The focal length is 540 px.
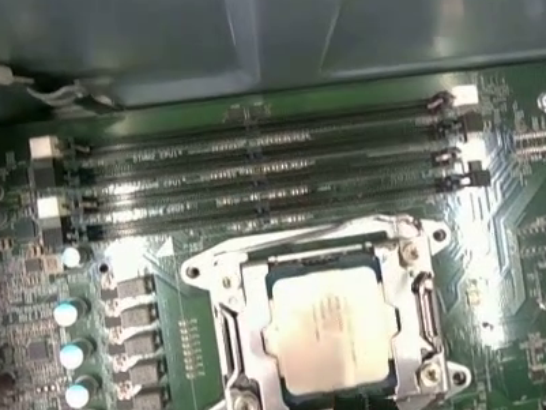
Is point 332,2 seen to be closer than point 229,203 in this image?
Yes

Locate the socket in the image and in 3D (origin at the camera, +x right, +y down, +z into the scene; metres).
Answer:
(222, 352), at (-0.018, 0.054, 0.201)

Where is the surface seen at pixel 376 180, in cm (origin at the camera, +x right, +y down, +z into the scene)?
(4.0, -0.9, 20.6)

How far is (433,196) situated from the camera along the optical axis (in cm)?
20.7

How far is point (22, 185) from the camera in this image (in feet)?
0.69

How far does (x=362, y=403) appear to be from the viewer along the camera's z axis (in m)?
0.15

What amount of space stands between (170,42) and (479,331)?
15.4cm

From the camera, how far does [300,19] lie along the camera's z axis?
5.82 inches

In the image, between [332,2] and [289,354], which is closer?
[332,2]

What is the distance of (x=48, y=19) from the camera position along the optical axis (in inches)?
5.54

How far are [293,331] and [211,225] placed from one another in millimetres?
50

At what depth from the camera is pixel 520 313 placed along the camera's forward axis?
0.20 m

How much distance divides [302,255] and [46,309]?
97 millimetres

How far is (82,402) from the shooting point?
197mm

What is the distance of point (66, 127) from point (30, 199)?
3.0 centimetres

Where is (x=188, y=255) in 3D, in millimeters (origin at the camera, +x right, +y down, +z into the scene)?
(-31, 19, 207)

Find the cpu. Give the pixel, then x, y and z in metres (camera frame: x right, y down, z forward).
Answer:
(324,324), at (0.019, 0.044, 0.197)

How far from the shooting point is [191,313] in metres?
0.21
